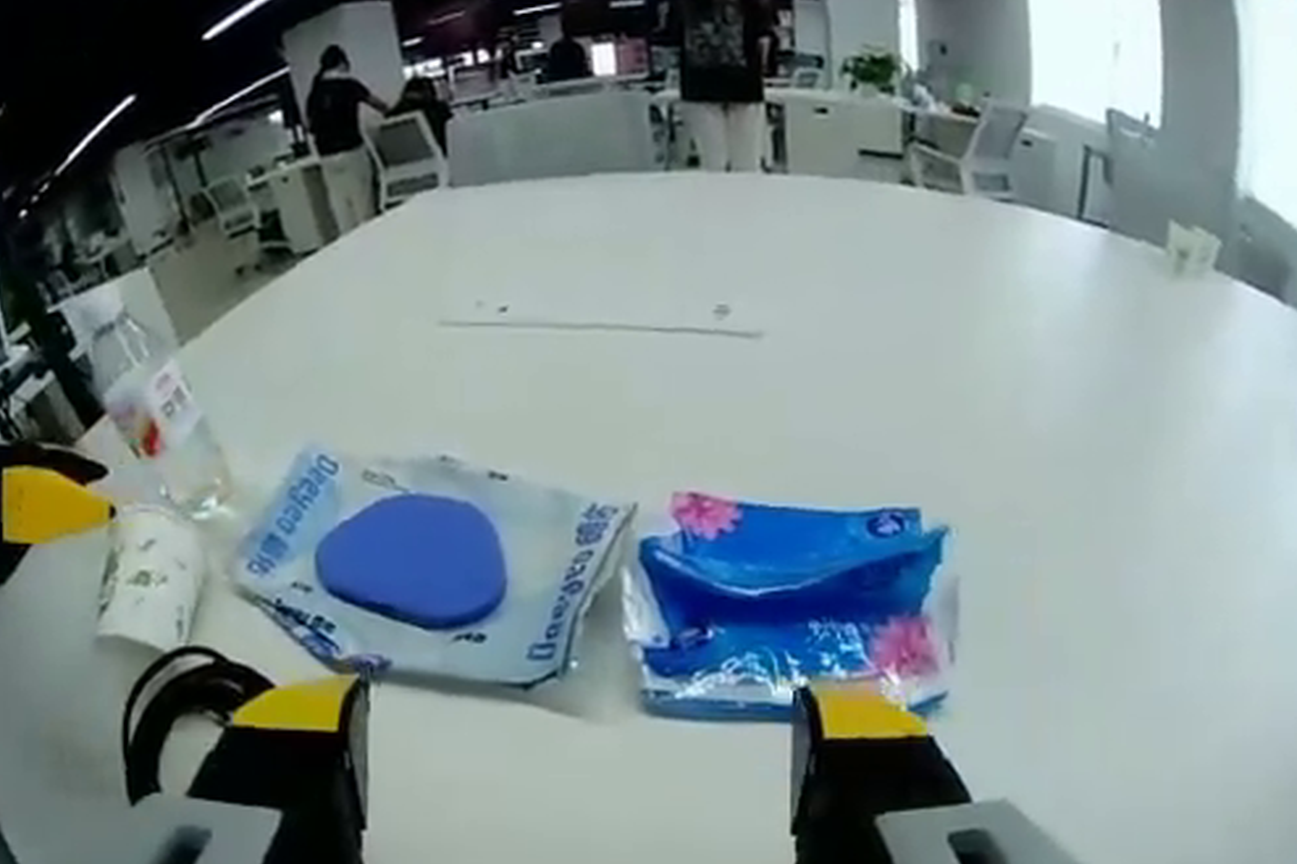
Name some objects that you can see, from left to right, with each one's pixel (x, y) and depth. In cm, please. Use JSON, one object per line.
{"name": "clear plastic bottle", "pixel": [140, 382], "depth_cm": 26.8}
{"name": "white paper cup", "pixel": [153, 579], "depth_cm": 22.0}
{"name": "black coiled cable", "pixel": [216, 686], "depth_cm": 21.7}
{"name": "office chair", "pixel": [237, 214], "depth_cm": 386.5}
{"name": "office chair", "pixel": [408, 161], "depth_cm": 265.5}
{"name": "blue oval sponge", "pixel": [429, 563], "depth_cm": 26.2}
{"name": "white blue plastic packet", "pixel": [560, 544], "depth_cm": 25.9}
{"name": "white blue plastic packet", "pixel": [731, 607], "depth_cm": 21.1}
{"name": "green potted plant", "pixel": [872, 69], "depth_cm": 232.8}
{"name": "office chair", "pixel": [983, 166], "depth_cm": 180.0}

